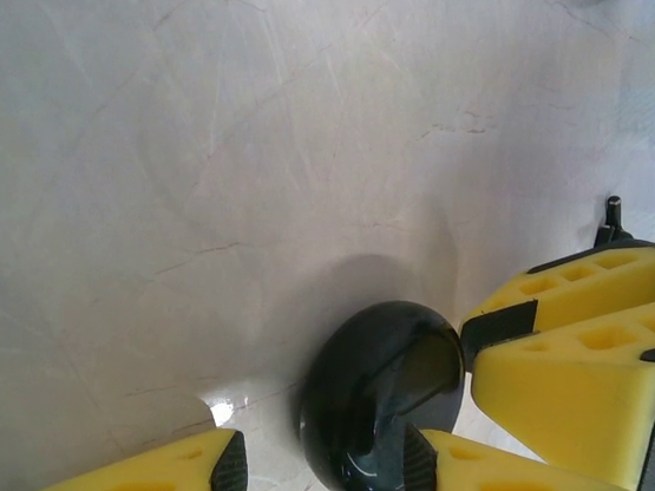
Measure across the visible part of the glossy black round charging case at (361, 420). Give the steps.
True size ~ 4.7 cm
Endpoints: (317, 477), (442, 317)
Apparent size = sqrt((442 - 317)**2 + (477 - 317)**2) = 203 px
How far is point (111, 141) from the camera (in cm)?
6.8
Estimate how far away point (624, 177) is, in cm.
25.2
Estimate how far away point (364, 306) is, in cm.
11.7
